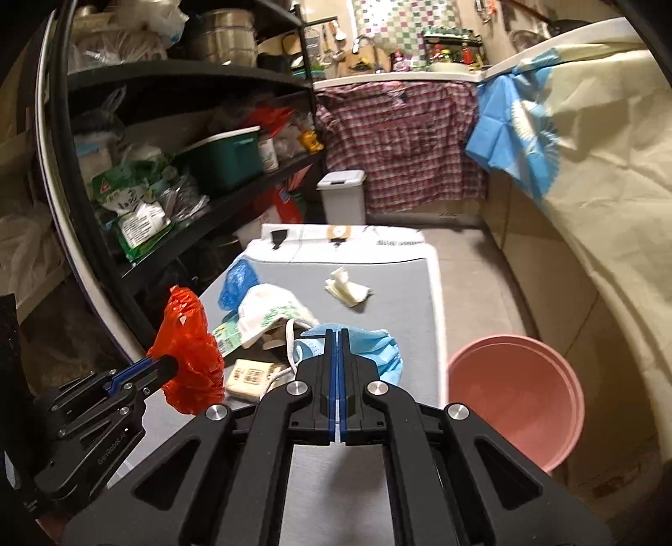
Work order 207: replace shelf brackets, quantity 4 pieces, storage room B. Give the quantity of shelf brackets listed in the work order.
The work order lists 4 pieces.

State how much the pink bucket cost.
Can't tell from the photo.

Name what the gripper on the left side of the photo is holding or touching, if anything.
It appears to be holding a crumpled red plastic bag.

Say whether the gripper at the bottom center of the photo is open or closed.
Closed, or nearly so.

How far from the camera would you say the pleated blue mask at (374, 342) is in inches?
5.6

